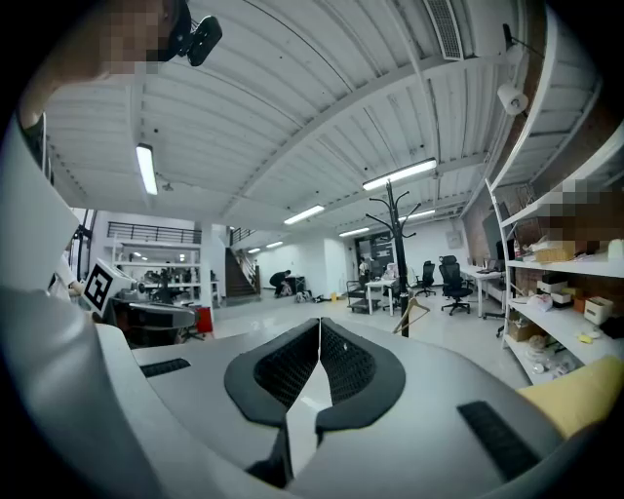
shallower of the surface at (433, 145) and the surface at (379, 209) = the surface at (433, 145)
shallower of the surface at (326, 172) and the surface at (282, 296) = the surface at (326, 172)
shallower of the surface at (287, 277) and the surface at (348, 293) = the surface at (348, 293)
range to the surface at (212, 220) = 3.54 m
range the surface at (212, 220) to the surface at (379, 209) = 5.05 m
